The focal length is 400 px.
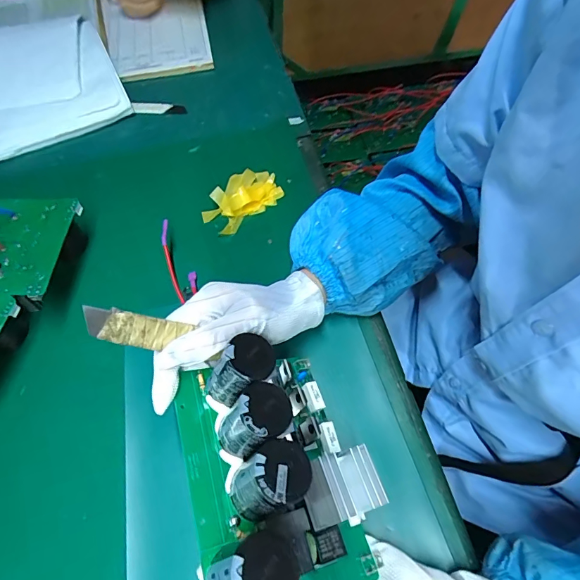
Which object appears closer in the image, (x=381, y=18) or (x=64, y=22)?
(x=64, y=22)

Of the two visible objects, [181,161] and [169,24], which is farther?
[169,24]

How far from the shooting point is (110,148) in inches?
20.37

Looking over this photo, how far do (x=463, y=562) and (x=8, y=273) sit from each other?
42.8 centimetres

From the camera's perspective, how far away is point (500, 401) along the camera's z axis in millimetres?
367

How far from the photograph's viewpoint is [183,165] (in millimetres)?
505

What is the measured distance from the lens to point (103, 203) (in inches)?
19.71

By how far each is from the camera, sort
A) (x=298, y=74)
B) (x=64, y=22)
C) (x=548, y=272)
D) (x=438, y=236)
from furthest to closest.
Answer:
(x=298, y=74), (x=64, y=22), (x=438, y=236), (x=548, y=272)

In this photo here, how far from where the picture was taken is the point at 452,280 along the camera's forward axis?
45.0 centimetres

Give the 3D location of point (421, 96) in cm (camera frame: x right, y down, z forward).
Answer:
(34.1, -50.3, 103.4)

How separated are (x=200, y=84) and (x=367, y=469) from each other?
1.851ft

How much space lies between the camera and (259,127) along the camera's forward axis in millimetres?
526

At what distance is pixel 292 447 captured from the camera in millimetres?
232

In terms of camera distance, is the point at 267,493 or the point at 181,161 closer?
the point at 267,493

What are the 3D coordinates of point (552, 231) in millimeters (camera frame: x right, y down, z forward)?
(156, -35, 239)

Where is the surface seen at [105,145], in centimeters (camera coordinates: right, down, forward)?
(-24.5, -19.3, 51.9)

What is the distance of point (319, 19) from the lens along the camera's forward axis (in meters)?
0.82

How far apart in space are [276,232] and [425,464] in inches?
10.68

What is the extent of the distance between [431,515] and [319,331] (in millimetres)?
165

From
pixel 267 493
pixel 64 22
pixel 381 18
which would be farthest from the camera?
pixel 381 18

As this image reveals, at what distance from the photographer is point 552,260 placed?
0.23 metres

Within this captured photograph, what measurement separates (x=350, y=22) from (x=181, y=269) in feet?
2.39

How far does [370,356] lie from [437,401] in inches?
5.39
